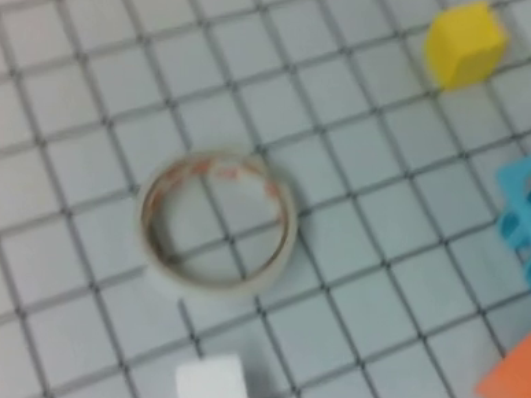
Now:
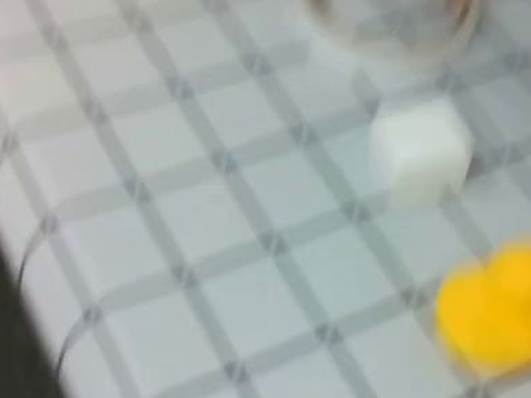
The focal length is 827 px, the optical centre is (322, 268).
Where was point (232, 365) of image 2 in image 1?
out of view
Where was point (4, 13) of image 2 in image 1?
out of view
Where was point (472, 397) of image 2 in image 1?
out of view
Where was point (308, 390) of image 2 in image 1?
out of view
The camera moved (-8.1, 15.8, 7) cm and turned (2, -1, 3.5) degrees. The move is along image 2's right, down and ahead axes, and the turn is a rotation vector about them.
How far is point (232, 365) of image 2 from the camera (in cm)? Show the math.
In image 1: out of view, so can't triangulate
Depth ≈ 34.5 cm
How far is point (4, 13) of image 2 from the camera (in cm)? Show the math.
In image 1: out of view, so can't triangulate
Depth ≈ 41.6 cm
